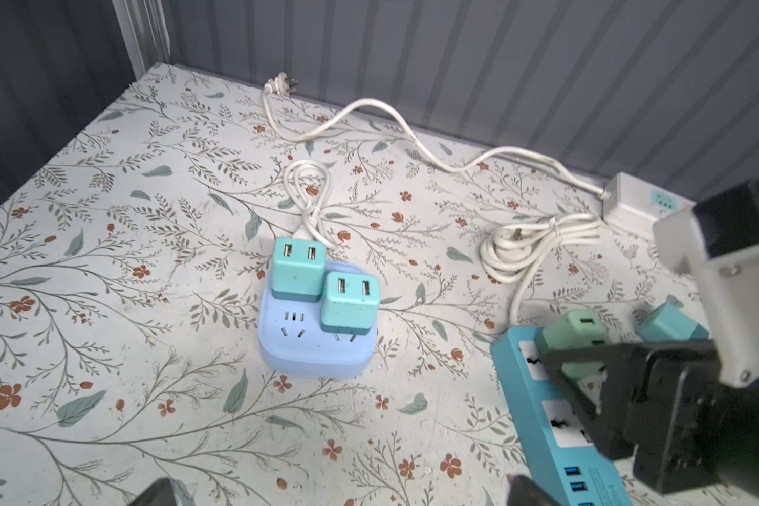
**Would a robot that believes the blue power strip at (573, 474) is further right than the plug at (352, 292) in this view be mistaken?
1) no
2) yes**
1

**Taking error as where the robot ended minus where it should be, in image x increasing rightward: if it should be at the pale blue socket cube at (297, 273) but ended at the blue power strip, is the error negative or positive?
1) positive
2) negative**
1

